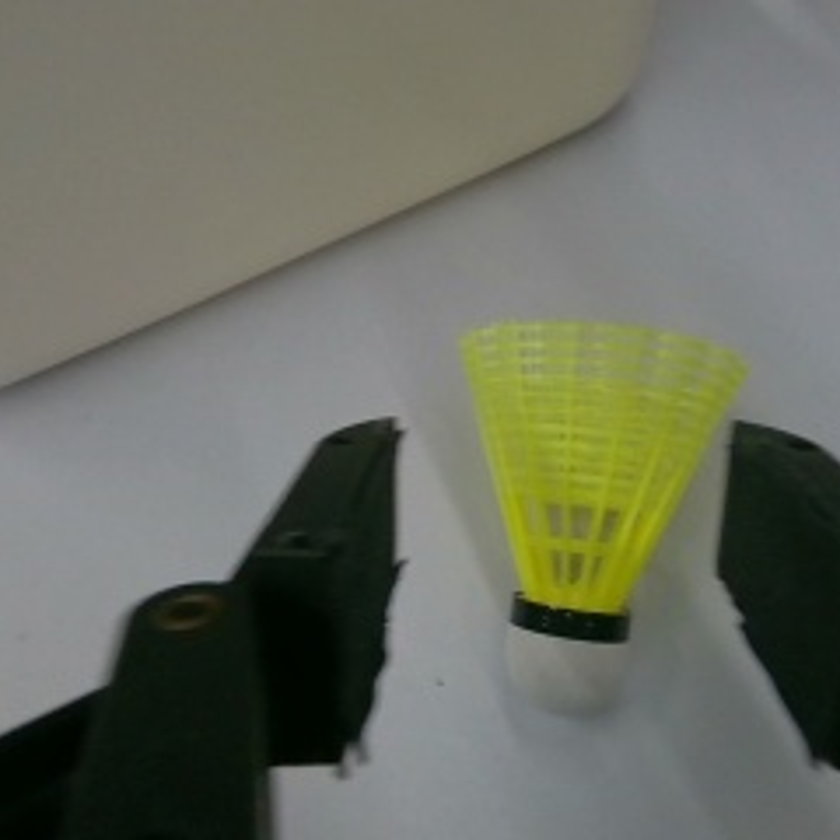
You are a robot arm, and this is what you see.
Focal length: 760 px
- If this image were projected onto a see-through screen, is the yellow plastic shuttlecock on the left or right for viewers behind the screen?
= left
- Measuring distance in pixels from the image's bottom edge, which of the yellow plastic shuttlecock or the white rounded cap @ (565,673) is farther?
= the yellow plastic shuttlecock
